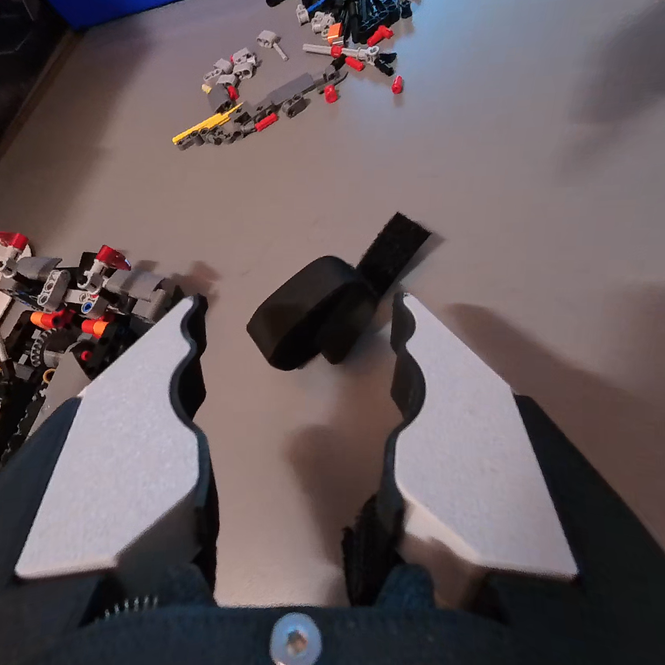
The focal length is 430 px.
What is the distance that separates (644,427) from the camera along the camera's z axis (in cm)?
16.1

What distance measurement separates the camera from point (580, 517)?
0.07 m

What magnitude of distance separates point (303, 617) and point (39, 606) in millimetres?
34

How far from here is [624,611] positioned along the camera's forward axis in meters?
0.06

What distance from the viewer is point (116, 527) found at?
0.204 feet

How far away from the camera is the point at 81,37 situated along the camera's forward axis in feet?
1.43

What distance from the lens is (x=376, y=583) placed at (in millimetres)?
154

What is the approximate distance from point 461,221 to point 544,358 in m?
0.08

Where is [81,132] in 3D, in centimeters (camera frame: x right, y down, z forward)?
(-21.4, -16.7, 35.4)

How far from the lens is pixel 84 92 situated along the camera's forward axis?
38.2 cm

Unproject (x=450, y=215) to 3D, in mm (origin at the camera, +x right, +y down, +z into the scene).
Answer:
(57, -57, 222)

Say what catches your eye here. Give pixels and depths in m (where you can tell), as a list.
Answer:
- black strap roll [314,317]
- grey table [602,299]: 0.185 m
- long brick-built model [51,328]: 0.229 m

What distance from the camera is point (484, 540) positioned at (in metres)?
0.07
